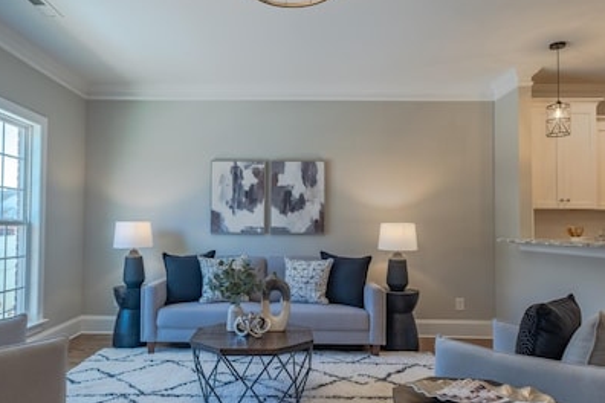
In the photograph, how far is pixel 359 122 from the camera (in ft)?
15.9

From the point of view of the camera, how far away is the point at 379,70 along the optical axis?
433 cm

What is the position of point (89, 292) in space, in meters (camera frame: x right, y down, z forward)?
(-2.36, 1.00, 4.57)

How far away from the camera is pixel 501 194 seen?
4674 millimetres

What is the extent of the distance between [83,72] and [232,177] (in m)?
1.85

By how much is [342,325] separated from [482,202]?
214 centimetres

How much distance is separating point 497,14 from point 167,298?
3.60m

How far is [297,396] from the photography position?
279 centimetres

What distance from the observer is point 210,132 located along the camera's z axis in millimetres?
4762

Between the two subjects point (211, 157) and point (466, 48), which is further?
point (211, 157)

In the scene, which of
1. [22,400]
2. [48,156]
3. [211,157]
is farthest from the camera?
[211,157]

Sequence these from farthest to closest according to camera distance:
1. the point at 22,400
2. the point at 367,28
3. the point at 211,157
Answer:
the point at 211,157
the point at 367,28
the point at 22,400

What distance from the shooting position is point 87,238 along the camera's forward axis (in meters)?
4.62

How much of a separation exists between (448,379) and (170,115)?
157 inches

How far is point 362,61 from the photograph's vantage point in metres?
4.08

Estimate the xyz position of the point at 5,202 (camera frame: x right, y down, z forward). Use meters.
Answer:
(-2.57, 0.01, 3.57)

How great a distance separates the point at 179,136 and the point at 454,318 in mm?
3609

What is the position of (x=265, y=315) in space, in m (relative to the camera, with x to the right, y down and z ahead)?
(-0.26, 0.79, 2.93)

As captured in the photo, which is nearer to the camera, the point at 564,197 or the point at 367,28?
the point at 367,28

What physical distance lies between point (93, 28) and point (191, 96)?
4.84ft

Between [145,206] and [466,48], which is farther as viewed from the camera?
[145,206]

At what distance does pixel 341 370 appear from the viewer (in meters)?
3.45

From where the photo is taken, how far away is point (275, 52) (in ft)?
12.7
